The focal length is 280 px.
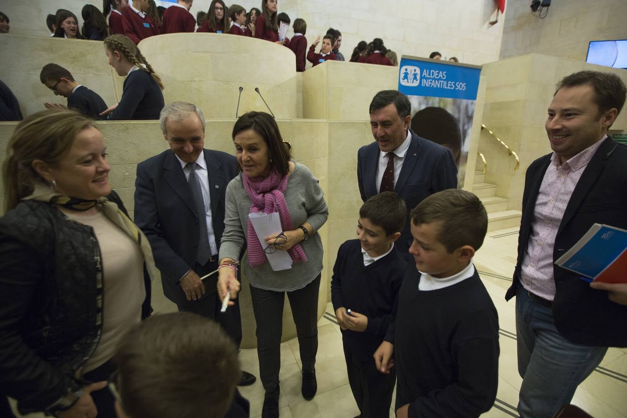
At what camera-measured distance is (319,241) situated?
5.93ft

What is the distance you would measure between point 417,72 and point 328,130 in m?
1.66

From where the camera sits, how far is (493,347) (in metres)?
0.90

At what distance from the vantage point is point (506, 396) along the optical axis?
2061mm

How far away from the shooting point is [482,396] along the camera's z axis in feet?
2.95

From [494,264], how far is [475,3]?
888 centimetres

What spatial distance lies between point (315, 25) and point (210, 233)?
286 inches

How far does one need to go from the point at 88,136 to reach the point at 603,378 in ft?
12.1

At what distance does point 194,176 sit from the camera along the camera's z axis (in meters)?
1.62

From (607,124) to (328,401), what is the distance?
2254 millimetres

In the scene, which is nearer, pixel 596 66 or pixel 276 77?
pixel 276 77

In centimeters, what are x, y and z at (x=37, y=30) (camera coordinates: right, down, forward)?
(-517, -335, 522)

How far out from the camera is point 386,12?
7770 millimetres

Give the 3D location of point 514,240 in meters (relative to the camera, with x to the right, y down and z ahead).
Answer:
(3.76, 0.59, 5.20)

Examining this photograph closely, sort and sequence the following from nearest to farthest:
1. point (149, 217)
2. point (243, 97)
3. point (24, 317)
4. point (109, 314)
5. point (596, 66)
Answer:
point (24, 317) → point (109, 314) → point (149, 217) → point (243, 97) → point (596, 66)

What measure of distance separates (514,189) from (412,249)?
6885 mm

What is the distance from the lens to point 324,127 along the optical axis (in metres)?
2.54

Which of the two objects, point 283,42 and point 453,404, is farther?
point 283,42

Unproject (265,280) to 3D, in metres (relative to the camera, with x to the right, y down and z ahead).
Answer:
(-0.29, 0.43, 1.67)

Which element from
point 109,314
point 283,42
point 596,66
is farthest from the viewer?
point 596,66

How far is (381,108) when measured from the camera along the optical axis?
1.71 metres

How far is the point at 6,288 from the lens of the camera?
0.84m

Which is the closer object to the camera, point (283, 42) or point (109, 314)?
point (109, 314)
